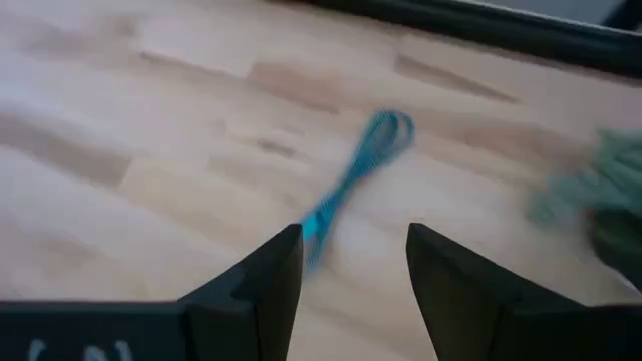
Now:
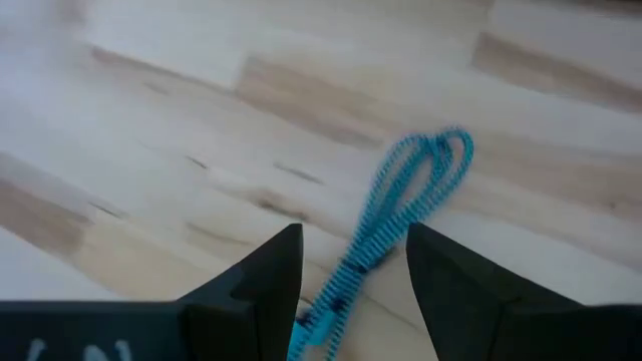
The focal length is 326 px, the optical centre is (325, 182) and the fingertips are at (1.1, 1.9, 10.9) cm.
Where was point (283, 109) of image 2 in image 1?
[279, 92]
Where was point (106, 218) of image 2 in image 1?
[146, 160]
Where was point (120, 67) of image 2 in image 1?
[163, 64]
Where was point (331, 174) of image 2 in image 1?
[311, 130]
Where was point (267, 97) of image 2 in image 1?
[268, 85]
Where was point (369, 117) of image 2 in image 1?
[334, 97]
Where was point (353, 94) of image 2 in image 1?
[324, 84]
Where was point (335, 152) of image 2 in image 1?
[313, 117]
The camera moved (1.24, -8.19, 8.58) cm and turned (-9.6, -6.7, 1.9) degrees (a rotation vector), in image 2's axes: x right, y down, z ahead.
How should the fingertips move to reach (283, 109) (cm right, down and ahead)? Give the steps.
Same point in image 1: (279, 92)
Lens distortion: small
Corrected for the turn = (279, 92) rotated by (9.6, 6.7, -1.9) degrees = (312, 32)
Parallax in y = 32 − 109 = -77 px
Pixels from centre = 32 − 182 = -150 px
Depth = (focal length × move down − pixels from centre × move ahead) / parallax = (326 × (-8.19) − (-150) × 8.58) / (-77) = (-2669.94 − (-1287)) / (-77) = -1382.94 / (-77) = 18.0 cm
Right of the camera = (x − centre x) × depth / focal length = (283 − 325) × 18.0 / 326 = -2.3 cm
Down from the camera = (y − centre y) × depth / focal length = (109 − 182) × 18.0 / 326 = -4.0 cm
From the fingertips = (right, down, depth) − fingertips = (-2.3, -4.0, 18.0) − (1.1, 1.9, 10.9) = (-3.4, -5.9, 7.1) cm
Between the fingers? no
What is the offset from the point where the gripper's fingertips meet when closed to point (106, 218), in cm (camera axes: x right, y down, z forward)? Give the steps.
Same point in image 1: (146, 160)
Lens distortion: small
Corrected for the turn = (146, 160) rotated by (9.6, 6.7, -1.9) degrees = (188, 112)
Parallax in y = 112 − 218 = -106 px
Pixels from centre = 112 − 182 = -70 px
Depth = (focal length × move down − pixels from centre × move ahead) / parallax = (326 × (-8.19) − (-70) × 8.58) / (-106) = (-2669.94 − (-600.6)) / (-106) = -2069.34 / (-106) = 19.5 cm
Right of the camera ≈ -13.3 cm
Down from the camera ≈ 2.2 cm
From the fingertips = (right, down, depth) − fingertips = (-13.3, 2.2, 19.5) − (1.1, 1.9, 10.9) = (-14.4, 0.3, 8.6) cm
Between the fingers? no
